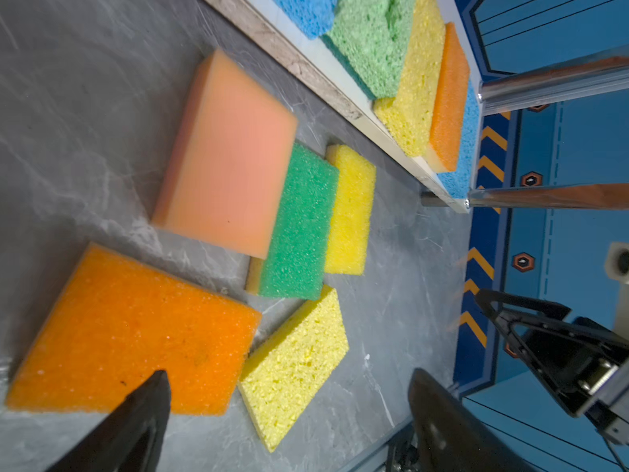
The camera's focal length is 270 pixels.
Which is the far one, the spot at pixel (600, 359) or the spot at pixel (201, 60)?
the spot at pixel (600, 359)
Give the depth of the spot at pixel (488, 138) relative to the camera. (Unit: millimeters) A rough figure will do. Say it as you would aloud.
eight hundred nine millimetres
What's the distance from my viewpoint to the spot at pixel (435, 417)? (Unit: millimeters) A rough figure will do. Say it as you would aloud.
eighty-four millimetres
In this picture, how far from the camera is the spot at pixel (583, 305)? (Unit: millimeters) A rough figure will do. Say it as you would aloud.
six hundred fifty-four millimetres
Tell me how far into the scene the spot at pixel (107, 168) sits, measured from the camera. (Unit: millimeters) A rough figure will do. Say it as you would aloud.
one hundred thirty-three millimetres
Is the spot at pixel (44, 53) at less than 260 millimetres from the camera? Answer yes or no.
yes
